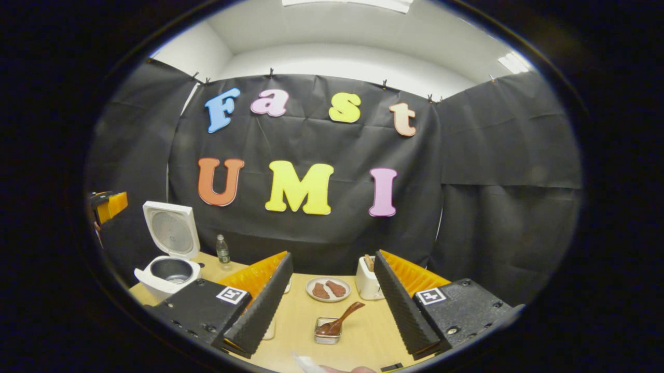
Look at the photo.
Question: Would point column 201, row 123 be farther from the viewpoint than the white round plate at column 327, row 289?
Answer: Yes

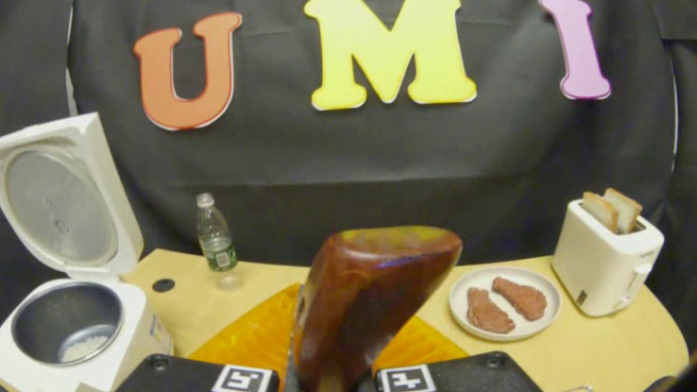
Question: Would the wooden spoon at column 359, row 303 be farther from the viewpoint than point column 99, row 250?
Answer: No

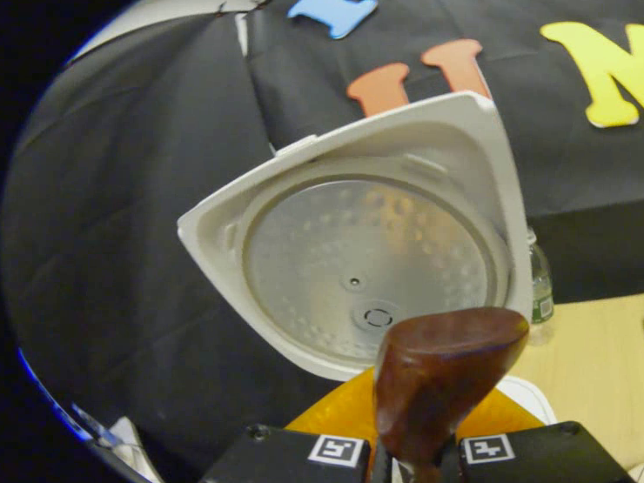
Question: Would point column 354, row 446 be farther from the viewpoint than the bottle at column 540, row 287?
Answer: No

